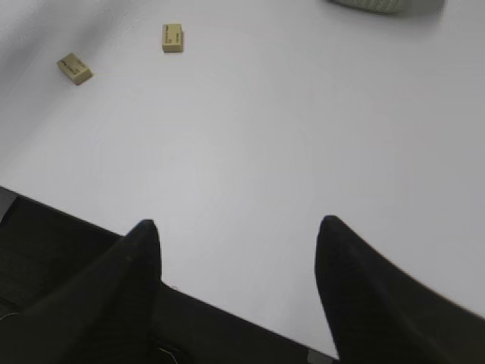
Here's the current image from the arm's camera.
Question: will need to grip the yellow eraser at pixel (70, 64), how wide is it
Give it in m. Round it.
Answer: 0.02m.

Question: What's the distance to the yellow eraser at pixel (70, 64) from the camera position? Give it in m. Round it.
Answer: 0.40m.

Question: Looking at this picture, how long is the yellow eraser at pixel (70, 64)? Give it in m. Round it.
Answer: 0.03m.

